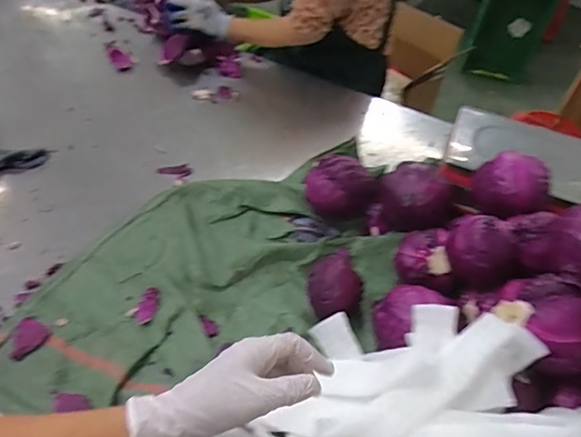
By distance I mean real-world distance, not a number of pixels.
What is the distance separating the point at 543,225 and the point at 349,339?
33.4cm

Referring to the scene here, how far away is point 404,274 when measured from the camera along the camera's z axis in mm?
715

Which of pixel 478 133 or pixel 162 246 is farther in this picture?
pixel 478 133

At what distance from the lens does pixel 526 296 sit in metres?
0.54

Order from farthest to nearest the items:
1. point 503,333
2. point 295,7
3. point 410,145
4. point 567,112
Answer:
point 567,112 > point 295,7 > point 410,145 > point 503,333

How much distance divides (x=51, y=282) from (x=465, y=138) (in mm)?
828

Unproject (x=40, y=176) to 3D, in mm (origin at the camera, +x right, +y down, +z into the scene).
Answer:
(-545, -93, 994)

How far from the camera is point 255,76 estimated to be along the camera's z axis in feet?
4.30

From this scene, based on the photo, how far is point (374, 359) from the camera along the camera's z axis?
58.8 cm

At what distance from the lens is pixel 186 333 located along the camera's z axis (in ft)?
2.26

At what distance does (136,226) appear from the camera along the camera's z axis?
0.87 meters

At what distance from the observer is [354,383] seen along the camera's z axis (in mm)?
560

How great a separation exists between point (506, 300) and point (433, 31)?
1631mm

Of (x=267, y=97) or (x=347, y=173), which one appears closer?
(x=347, y=173)

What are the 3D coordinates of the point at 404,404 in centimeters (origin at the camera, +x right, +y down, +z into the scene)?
(12.9, 20.9, 51.3)

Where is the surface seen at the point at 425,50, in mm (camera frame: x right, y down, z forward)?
(571, -712, 1931)

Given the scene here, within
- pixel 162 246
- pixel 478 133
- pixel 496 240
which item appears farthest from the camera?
pixel 478 133

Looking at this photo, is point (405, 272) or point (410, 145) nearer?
point (405, 272)

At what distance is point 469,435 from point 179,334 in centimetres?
41.5

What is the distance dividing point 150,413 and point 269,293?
418mm

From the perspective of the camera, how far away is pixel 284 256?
795 millimetres

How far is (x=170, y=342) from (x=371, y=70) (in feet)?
3.50

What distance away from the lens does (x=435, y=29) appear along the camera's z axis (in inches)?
73.76
